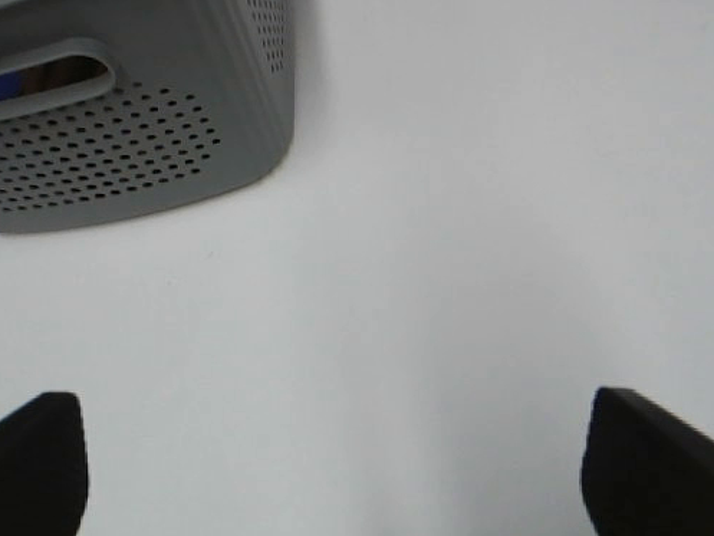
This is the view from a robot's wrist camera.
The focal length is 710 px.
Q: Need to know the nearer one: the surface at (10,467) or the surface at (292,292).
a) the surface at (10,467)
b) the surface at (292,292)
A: a
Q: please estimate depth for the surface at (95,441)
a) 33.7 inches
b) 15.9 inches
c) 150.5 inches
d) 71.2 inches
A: b
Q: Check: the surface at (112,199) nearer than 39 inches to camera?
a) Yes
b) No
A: a
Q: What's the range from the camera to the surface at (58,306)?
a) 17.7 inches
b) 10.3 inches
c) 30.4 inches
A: a
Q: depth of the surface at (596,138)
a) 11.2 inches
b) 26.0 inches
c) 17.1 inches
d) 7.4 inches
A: c
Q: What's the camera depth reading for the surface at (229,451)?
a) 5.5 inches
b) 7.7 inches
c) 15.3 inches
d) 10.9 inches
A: c
